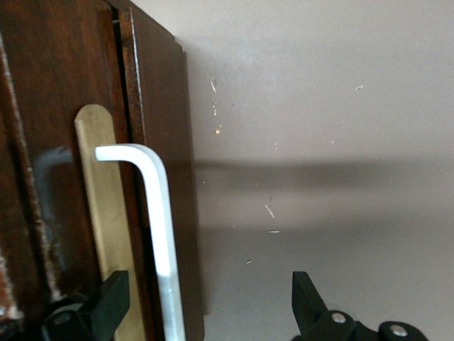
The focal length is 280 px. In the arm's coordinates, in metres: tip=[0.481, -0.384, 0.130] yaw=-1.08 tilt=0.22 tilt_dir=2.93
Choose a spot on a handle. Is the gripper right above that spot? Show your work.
Handle: pixel (161, 234)
Spot straight below the gripper: (236, 201)
Offset right in the image ≈ -0.020 m
Offset up in the image ≈ 0.039 m, after correcting for the viewing angle (in raw pixels, the point is below the landing spot)
Image right, in the arm's axes = (cos(yaw), sin(yaw)) = (cos(-1.08), sin(-1.08)) = (0.471, -0.882)
Image up, in the arm's axes = (-sin(yaw), cos(yaw)) = (0.882, 0.471)
Move = offset right * image right + offset up * image up = -0.020 * (0.471, -0.882) + 0.039 * (0.882, 0.471) = (0.025, 0.036) m
New position = tip + move = (0.481, -0.384) + (0.025, 0.036) = (0.506, -0.348) m
Distance to move = sqrt(0.025^2 + 0.036^2) = 0.044 m
Lined up (within 0.02 m)? 0.044 >= 0.02, so no
